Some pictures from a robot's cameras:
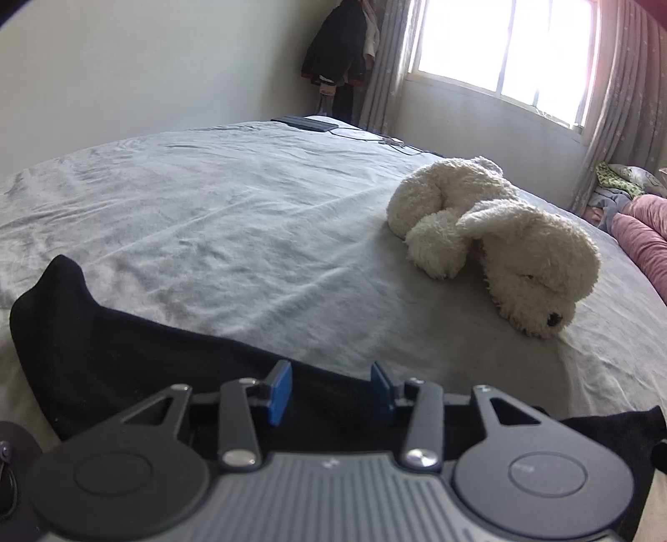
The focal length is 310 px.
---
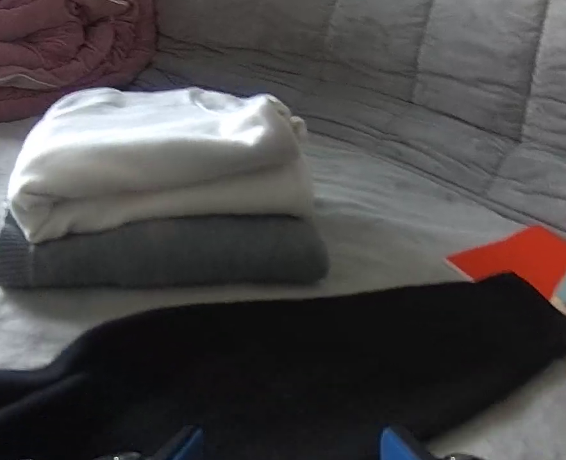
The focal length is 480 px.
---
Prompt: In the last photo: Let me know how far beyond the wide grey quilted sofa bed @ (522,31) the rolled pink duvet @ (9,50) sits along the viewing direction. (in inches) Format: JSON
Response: {"answer_in": 7.0}

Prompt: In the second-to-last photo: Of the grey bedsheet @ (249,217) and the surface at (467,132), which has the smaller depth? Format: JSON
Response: {"answer": "grey bedsheet @ (249,217)"}

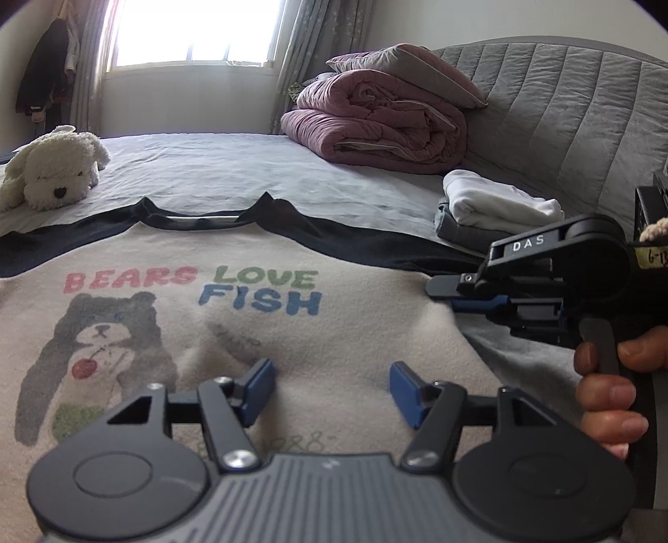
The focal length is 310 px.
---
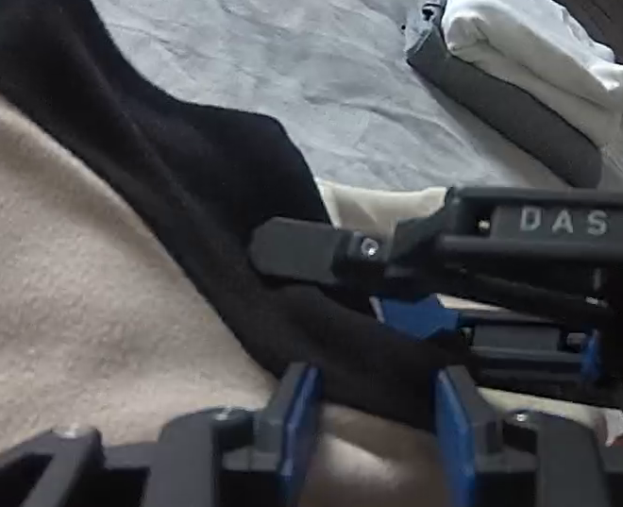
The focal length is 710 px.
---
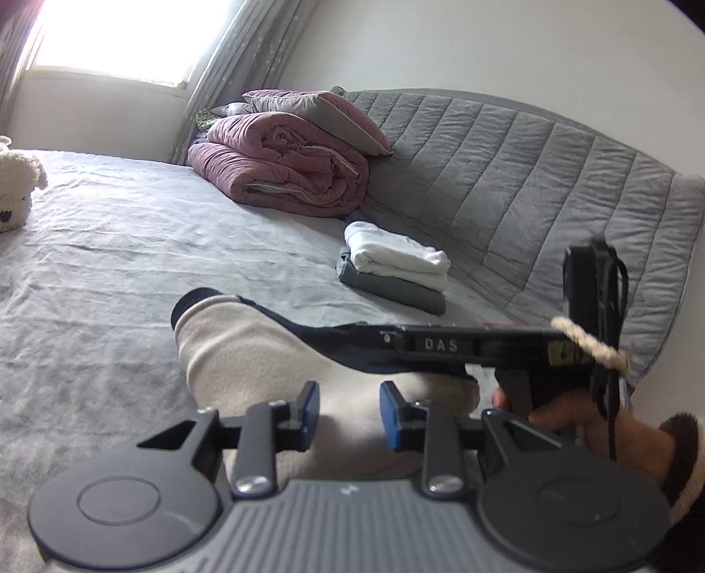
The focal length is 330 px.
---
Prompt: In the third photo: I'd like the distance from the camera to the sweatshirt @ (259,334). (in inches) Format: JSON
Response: {"answer_in": 6.9}

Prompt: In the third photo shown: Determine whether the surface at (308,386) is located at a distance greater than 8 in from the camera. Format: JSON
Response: {"answer": false}

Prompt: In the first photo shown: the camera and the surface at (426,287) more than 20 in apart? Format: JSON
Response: {"answer": false}

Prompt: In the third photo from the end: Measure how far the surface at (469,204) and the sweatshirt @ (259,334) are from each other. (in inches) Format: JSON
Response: {"answer_in": 13.2}

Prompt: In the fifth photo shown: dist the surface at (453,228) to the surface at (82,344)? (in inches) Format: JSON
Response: {"answer_in": 36.8}

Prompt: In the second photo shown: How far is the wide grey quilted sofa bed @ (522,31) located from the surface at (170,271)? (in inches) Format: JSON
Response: {"answer_in": 18.0}

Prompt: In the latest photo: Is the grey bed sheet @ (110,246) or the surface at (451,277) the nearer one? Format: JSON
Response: {"answer": "grey bed sheet @ (110,246)"}

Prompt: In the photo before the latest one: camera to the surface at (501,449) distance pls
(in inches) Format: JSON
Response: {"answer_in": 4.0}

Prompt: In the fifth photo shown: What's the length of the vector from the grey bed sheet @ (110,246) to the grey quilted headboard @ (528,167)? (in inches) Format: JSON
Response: {"answer_in": 40.2}

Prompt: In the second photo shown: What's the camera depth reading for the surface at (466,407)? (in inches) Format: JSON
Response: {"answer_in": 7.1}

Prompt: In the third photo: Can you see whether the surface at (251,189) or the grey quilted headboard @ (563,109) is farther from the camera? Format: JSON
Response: {"answer": "grey quilted headboard @ (563,109)"}

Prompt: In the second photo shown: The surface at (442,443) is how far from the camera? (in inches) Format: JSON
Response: {"answer_in": 6.5}

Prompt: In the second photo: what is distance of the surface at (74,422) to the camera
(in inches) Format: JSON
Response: {"answer_in": 5.9}

